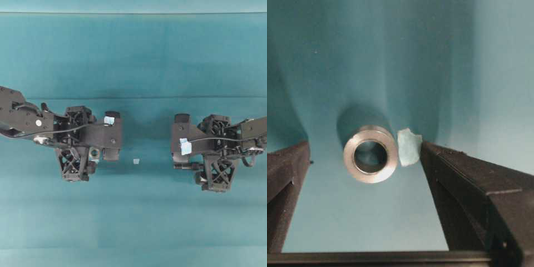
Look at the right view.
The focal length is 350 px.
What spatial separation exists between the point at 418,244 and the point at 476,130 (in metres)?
0.064

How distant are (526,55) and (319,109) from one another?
9.4cm

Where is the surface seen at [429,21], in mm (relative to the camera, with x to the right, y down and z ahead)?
(12, -48, 151)

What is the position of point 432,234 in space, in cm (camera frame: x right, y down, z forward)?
(1.6, 5.0, 17.8)

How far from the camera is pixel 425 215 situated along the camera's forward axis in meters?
0.175

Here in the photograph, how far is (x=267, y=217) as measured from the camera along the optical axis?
12.3 centimetres

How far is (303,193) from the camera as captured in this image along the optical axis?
0.549 ft

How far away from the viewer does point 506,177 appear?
4.03 inches

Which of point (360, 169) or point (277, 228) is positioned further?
point (360, 169)

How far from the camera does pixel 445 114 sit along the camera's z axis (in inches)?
6.38

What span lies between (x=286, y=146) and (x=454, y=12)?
0.095 meters

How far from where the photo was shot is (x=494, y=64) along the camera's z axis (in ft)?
0.517

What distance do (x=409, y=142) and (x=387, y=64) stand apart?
3.7 cm

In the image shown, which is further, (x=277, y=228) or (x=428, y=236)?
(x=428, y=236)

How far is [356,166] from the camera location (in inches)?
6.20

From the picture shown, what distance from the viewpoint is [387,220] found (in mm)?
174

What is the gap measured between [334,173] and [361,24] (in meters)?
0.069

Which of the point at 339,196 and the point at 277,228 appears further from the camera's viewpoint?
the point at 339,196

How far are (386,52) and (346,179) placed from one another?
6.2 centimetres

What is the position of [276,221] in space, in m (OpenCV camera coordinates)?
(-0.044, 0.031, 0.123)

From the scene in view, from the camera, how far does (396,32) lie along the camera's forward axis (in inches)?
5.95
